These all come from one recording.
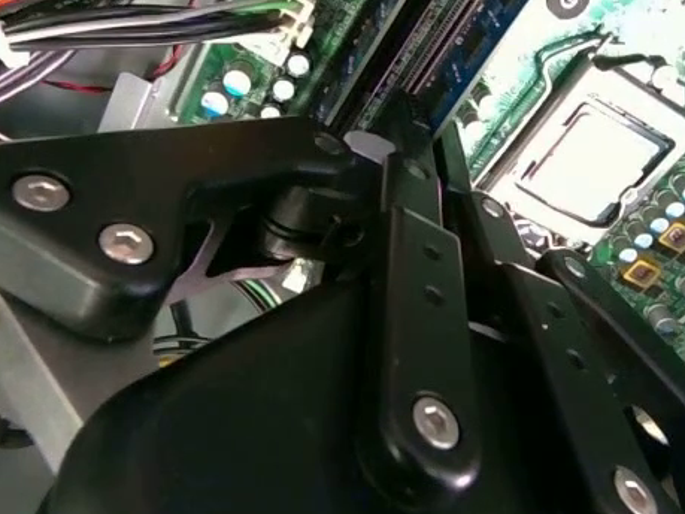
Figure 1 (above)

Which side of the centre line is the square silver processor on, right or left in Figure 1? right
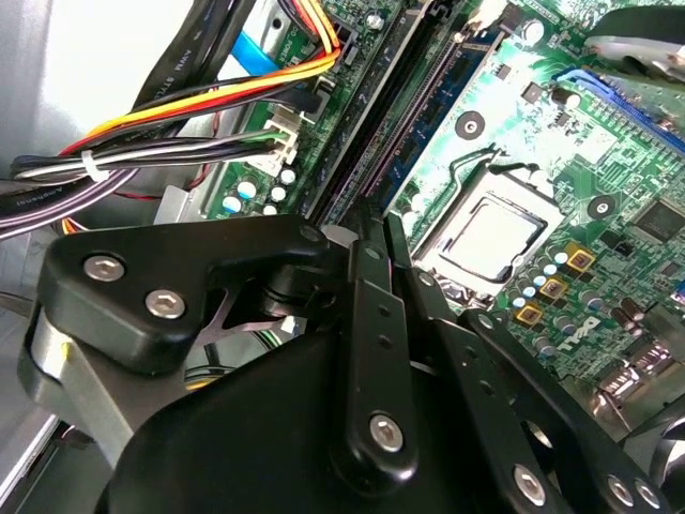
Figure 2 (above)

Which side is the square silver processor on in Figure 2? right
